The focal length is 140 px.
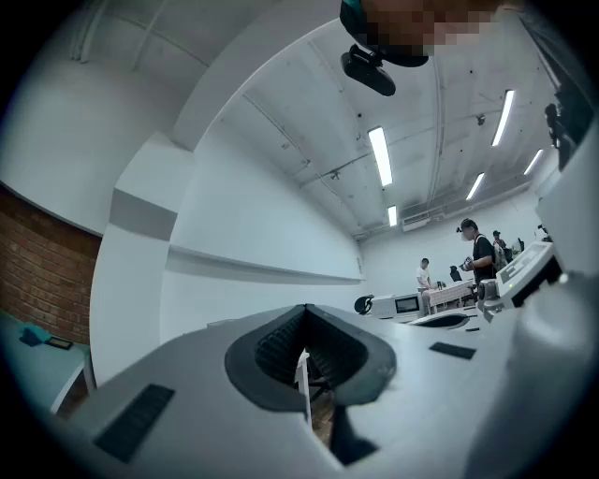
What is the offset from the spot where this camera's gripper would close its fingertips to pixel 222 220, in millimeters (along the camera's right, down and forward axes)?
(-648, -189, 936)

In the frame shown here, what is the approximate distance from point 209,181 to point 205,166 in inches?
6.50

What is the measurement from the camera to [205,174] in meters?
0.991

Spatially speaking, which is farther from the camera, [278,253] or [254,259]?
[278,253]

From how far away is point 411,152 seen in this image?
1787 millimetres

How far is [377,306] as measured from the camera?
134.8cm

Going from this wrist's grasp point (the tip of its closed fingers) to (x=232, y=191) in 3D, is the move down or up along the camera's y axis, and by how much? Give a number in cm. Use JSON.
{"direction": "up", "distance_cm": 47.9}

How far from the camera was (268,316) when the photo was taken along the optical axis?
8.5 cm

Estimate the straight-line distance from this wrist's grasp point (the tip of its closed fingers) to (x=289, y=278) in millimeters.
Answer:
1590

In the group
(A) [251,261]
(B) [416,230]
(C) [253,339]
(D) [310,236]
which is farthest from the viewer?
(B) [416,230]

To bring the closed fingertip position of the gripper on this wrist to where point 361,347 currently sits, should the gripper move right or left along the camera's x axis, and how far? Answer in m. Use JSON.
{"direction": "right", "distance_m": 0.021}

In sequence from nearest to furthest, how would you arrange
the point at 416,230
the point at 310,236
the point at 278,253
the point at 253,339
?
1. the point at 253,339
2. the point at 278,253
3. the point at 310,236
4. the point at 416,230

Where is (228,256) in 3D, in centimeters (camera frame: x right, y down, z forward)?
(-56.1, 15.3, 101.0)

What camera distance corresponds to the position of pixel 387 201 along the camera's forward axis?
2.886m

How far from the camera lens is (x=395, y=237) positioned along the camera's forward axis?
12.037 ft

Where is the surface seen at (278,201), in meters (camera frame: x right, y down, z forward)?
(-0.289, -0.444, 1.714)

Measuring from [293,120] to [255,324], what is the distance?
202.8 centimetres

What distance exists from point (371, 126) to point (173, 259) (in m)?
2.558

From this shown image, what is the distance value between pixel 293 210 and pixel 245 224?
843mm

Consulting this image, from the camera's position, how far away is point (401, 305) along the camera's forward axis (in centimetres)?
123.3

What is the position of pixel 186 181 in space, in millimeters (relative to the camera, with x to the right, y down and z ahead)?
(-709, -341, 695)

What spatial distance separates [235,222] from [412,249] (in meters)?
4.298

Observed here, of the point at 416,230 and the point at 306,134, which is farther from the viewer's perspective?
the point at 416,230

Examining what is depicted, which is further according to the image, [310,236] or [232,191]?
[310,236]

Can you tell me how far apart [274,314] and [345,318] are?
0.047 m

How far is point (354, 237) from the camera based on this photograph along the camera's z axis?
3958mm

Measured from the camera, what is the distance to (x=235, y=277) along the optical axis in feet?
3.666
